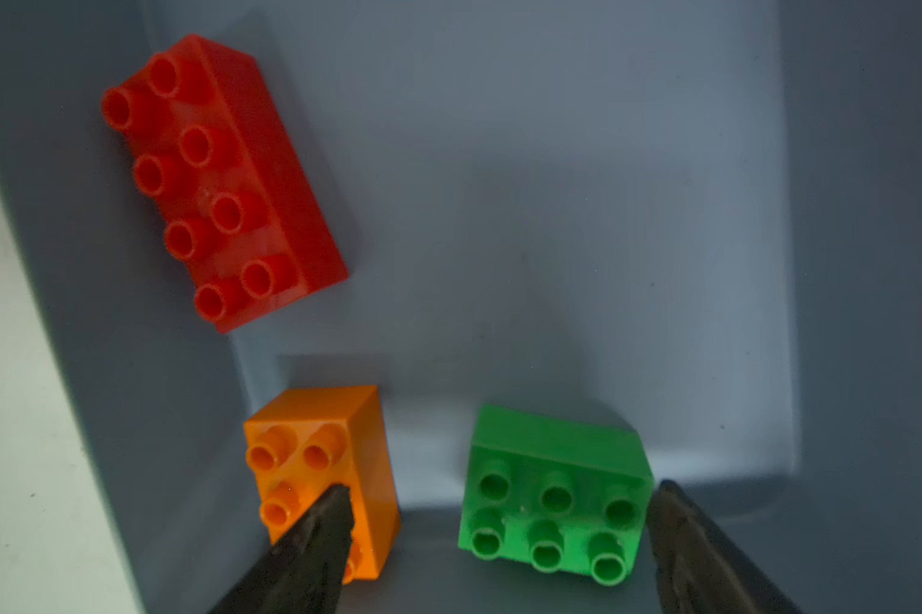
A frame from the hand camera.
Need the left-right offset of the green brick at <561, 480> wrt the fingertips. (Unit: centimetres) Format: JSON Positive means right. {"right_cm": 1.4}
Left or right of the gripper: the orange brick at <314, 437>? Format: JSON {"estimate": "left"}
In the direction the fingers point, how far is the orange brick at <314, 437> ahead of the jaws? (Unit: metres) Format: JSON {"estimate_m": 0.016}
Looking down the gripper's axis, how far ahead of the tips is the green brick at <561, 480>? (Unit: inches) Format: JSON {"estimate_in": 0.3}
